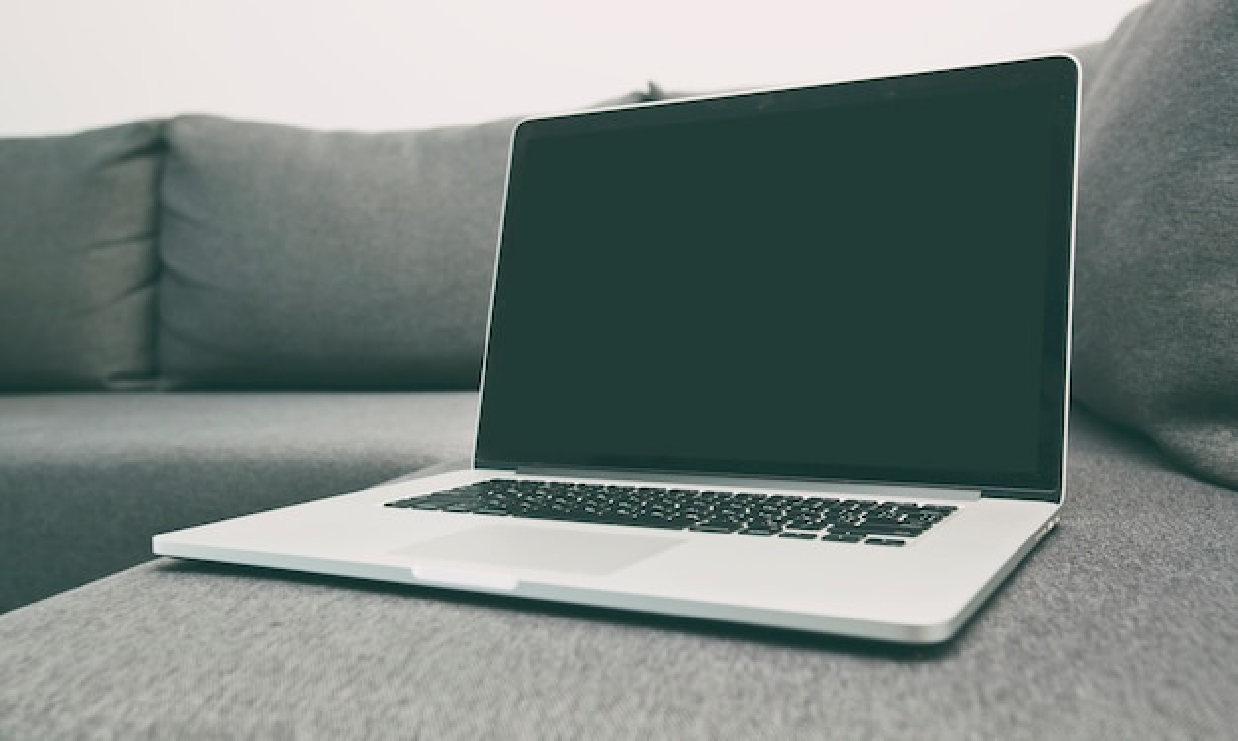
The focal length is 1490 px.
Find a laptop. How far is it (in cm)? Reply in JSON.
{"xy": [756, 364], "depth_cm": 72.6}
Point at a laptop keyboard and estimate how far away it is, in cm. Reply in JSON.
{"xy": [693, 510], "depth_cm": 62.9}
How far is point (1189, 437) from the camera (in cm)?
71.1
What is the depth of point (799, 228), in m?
0.72
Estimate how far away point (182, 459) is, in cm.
102.1
